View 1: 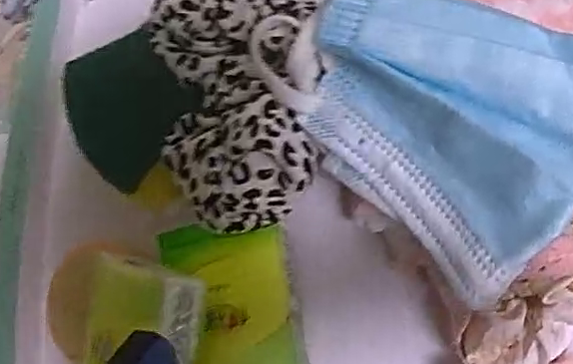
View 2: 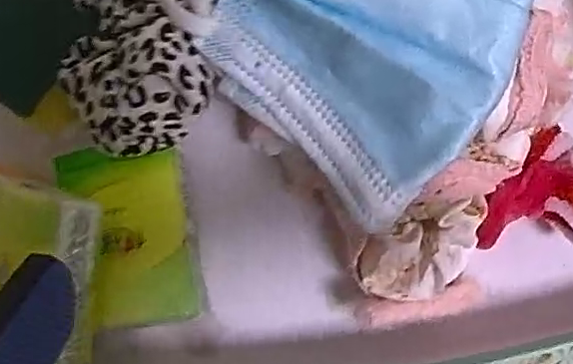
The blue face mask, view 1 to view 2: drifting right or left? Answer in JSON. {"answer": "left"}
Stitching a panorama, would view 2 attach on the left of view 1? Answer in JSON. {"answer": "no"}
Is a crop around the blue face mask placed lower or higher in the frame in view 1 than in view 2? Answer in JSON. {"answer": "lower"}
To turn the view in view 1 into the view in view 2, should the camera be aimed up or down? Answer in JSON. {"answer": "down"}
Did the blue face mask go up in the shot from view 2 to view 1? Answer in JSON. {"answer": "no"}
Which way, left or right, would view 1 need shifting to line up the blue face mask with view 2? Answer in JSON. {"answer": "left"}
